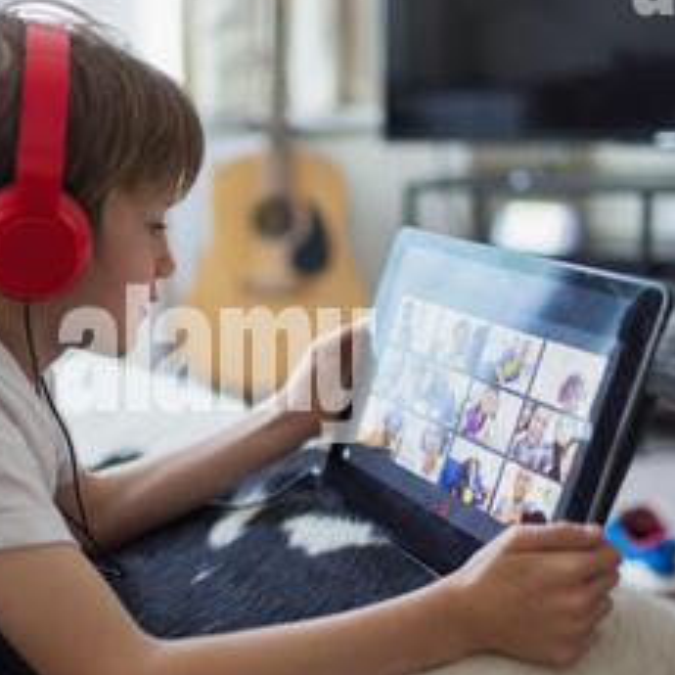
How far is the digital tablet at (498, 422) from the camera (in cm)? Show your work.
Edge pixels: (535, 254), (439, 574)
Actual span ≈ 22.4 cm
Apparent span = sqrt((535 - 439)^2 + (574 - 254)^2) = 334 px
Focal length ≈ 1220 px
Distance from the camera = focal length * actual span / apparent span = 1220 * 22.4 / 334 = 81.8 cm
